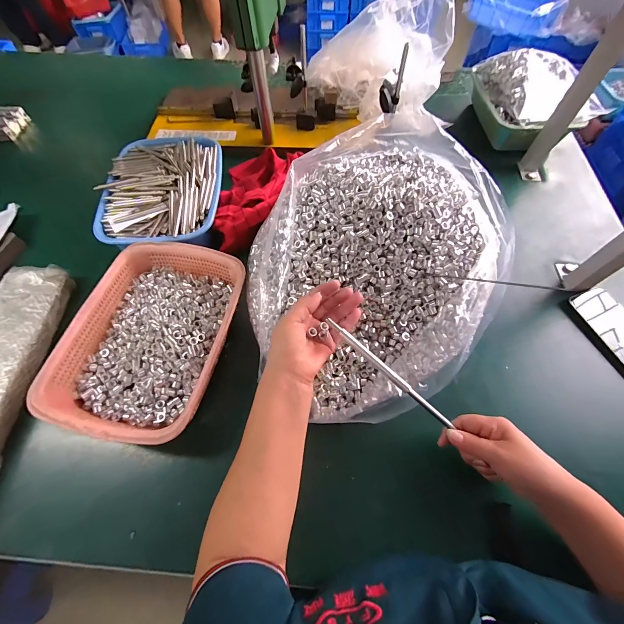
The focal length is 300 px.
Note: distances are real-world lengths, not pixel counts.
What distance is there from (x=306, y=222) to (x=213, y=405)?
31.4cm

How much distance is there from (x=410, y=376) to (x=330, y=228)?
0.807 feet

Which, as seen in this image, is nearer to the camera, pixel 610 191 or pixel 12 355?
pixel 12 355

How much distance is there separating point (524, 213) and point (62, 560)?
0.92 metres

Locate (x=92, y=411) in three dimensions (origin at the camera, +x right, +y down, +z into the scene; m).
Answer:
(-0.303, 0.138, 0.426)

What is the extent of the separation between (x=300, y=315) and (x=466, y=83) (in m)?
0.87

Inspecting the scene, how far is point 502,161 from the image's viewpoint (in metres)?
0.69

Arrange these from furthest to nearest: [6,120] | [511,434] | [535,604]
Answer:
1. [6,120]
2. [511,434]
3. [535,604]

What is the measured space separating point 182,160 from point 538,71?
2.490ft

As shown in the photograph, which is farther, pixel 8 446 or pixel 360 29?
pixel 360 29

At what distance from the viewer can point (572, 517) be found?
0.32 metres

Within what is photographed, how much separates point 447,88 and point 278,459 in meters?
0.98

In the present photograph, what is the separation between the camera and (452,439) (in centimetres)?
37.4

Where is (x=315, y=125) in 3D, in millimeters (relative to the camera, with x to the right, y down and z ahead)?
(9, -445, 723)

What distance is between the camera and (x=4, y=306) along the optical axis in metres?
0.49

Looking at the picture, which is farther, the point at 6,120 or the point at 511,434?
the point at 6,120

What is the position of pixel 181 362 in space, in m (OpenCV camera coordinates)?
(-0.188, 0.074, 0.442)

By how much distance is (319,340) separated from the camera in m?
0.40

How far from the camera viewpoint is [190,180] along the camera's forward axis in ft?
1.85

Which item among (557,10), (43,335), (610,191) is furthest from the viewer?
(557,10)

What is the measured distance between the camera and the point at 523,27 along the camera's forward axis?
140.9cm

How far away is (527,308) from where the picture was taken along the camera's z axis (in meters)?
0.52

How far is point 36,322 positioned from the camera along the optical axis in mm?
479
